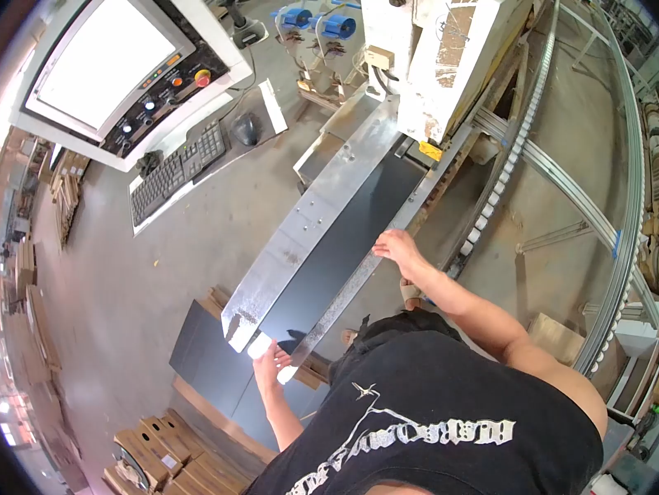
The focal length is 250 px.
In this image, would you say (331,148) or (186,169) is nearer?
(186,169)

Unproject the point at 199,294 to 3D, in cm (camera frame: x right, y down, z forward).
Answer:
(-99.3, 34.9, 171.6)

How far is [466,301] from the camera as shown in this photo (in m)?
0.398

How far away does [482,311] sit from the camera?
379 mm

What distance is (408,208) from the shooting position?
0.597 m

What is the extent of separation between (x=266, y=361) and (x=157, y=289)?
6.332 feet

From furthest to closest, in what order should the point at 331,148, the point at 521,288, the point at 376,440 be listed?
the point at 521,288
the point at 331,148
the point at 376,440

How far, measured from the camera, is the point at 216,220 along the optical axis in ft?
5.769

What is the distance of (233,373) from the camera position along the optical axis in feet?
4.139

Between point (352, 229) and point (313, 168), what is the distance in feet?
1.682

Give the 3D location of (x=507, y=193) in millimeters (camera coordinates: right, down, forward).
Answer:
(1169, -364, 1344)

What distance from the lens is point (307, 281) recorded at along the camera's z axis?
610 millimetres

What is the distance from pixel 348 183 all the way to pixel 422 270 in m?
0.297

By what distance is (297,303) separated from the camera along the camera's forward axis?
1.992 feet

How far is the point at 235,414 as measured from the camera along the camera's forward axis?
1.281 metres

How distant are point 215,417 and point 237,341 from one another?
1310 mm

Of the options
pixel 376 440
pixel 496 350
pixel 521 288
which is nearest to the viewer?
pixel 376 440

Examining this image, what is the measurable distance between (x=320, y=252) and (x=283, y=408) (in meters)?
0.366

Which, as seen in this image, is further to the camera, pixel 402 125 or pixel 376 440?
pixel 402 125

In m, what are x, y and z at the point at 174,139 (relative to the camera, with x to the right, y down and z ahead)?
(-0.504, -0.347, 0.652)

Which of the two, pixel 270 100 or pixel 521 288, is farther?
pixel 521 288

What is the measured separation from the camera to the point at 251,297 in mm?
630

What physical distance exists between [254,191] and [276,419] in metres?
1.539
